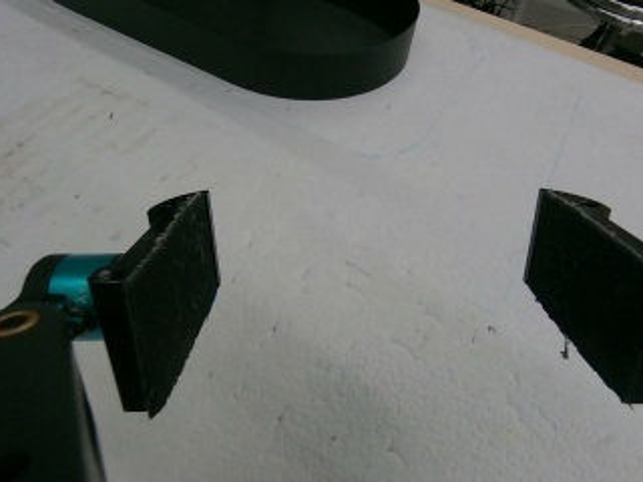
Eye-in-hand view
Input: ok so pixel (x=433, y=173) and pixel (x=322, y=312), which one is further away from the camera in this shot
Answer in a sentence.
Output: Between pixel (x=433, y=173) and pixel (x=322, y=312), the greater distance from the camera belongs to pixel (x=433, y=173).
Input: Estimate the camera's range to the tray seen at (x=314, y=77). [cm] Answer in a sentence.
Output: From the lens, the tray seen at (x=314, y=77) is about 24.8 centimeters away.
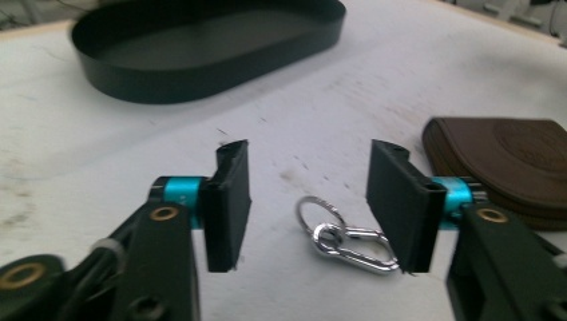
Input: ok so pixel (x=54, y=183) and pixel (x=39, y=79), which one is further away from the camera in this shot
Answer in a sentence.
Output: Between pixel (x=54, y=183) and pixel (x=39, y=79), the greater distance from the camera belongs to pixel (x=39, y=79).
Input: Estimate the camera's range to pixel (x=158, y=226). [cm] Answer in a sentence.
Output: From the lens, pixel (x=158, y=226) is about 6.5 centimeters away.
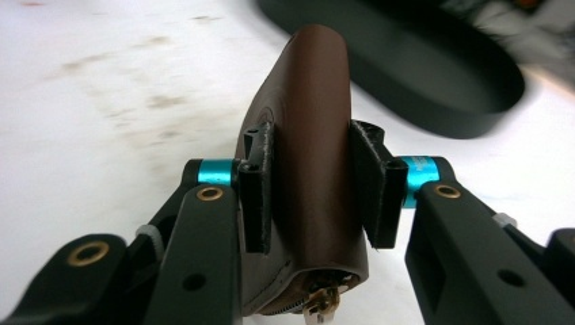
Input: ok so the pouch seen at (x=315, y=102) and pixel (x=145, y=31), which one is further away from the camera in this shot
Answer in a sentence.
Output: Between the pouch seen at (x=315, y=102) and pixel (x=145, y=31), the greater distance from the camera belongs to pixel (x=145, y=31).
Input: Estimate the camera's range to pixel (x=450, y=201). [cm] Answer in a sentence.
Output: From the lens, pixel (x=450, y=201) is about 7.1 centimeters away.
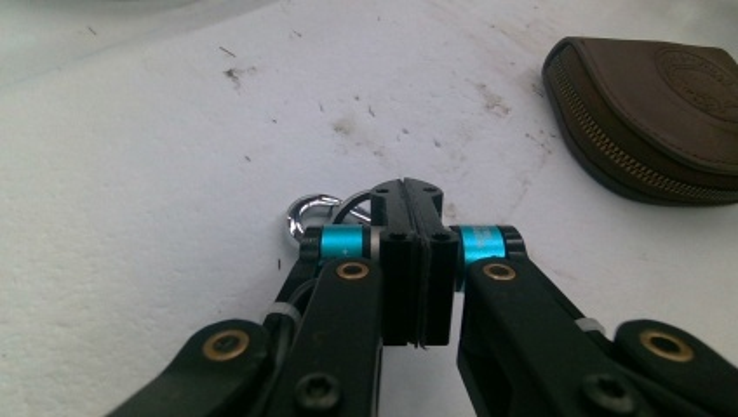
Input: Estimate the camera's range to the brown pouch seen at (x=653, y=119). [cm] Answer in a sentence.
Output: From the lens, the brown pouch seen at (x=653, y=119) is about 14.8 centimeters away.
